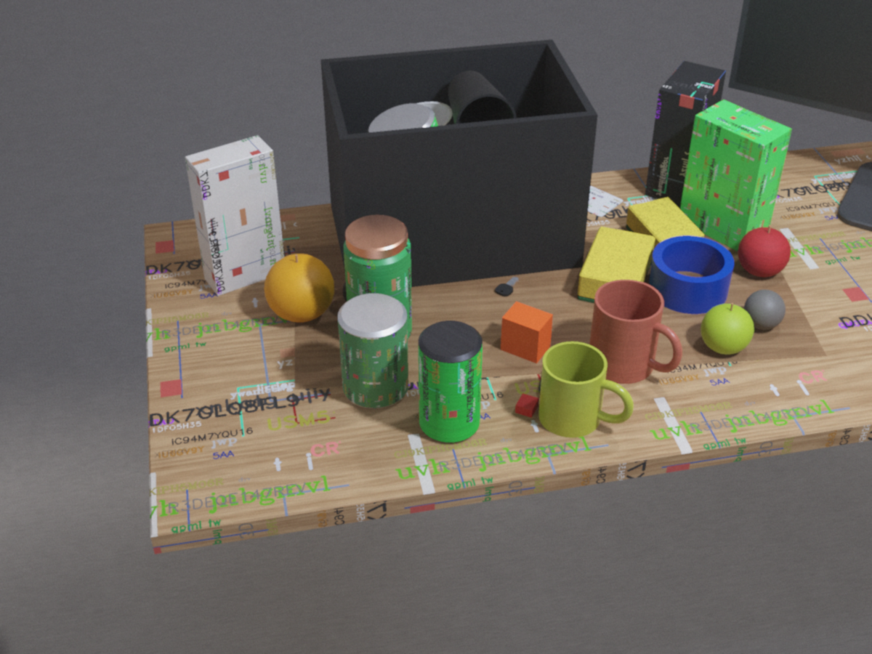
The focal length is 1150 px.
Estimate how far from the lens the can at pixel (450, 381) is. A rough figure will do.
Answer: 1.2 m
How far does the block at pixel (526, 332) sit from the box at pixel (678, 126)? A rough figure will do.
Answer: 0.4 m
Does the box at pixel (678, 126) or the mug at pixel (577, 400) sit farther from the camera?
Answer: The box
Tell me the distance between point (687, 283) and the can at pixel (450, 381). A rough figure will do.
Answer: 0.4 m
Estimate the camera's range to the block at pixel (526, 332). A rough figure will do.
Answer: 1.3 m
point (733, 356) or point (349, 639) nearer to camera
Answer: Point (733, 356)
